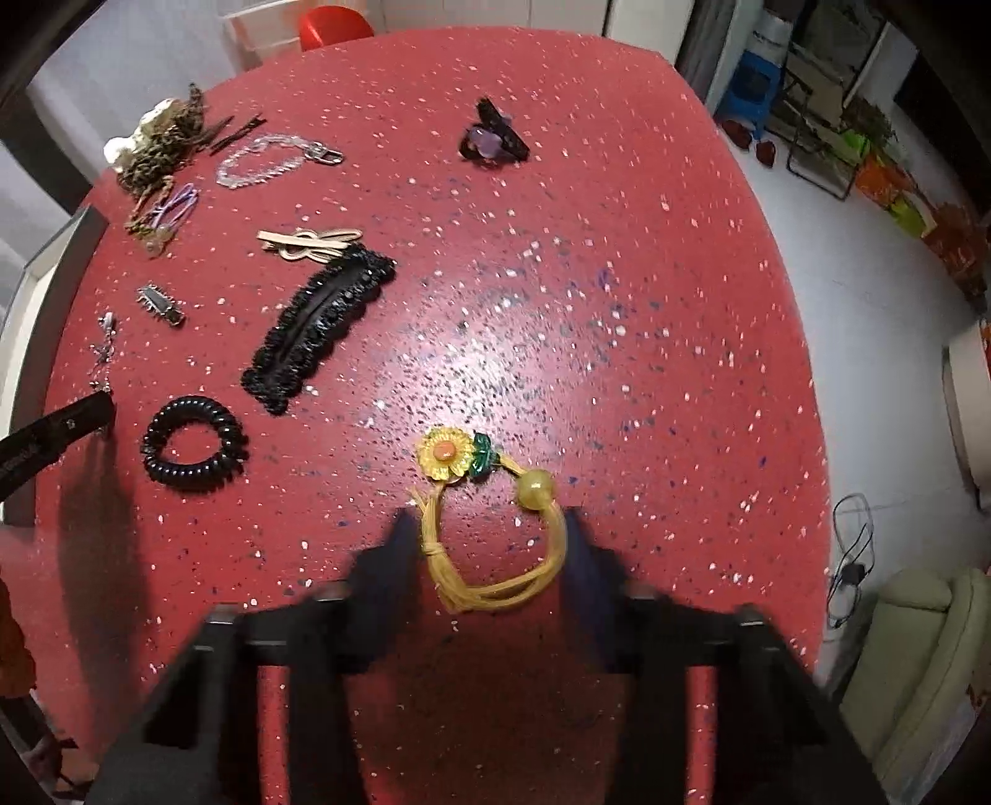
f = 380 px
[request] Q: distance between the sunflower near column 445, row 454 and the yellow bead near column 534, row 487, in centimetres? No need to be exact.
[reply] The distance is about 3 centimetres.
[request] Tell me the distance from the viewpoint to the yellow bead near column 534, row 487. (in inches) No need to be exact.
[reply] Roughly 5 inches from the viewpoint.
